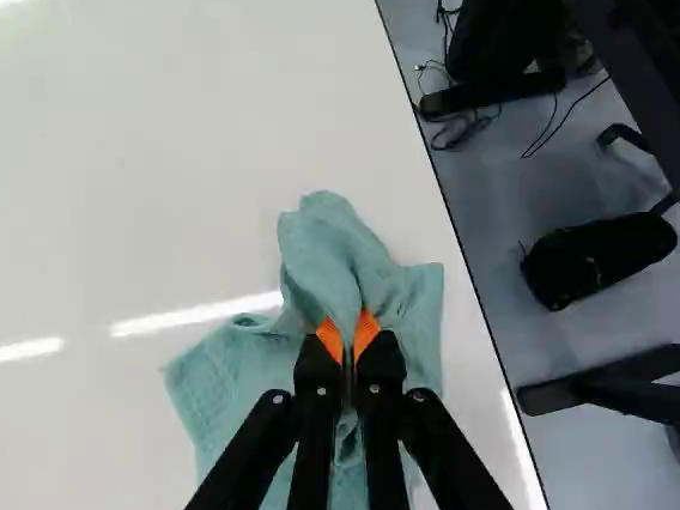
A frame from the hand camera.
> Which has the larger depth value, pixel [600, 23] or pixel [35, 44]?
Pixel [600, 23].
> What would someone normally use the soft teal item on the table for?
A cloth like that is normally used for drying or wiping things.
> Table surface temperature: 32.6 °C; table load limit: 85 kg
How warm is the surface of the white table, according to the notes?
The table surface is listed at 32.6 °C.
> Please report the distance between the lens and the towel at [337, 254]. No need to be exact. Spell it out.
One hundred ninety-three millimetres.
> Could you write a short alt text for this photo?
A black gripper with orange fingertips pinches a crumpled teal cloth on a shiny white table.
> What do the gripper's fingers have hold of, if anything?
The gripper's orange-tipped fingers are pinching a teal cloth.
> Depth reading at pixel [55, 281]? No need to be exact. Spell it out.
Two hundred twenty-six millimetres.
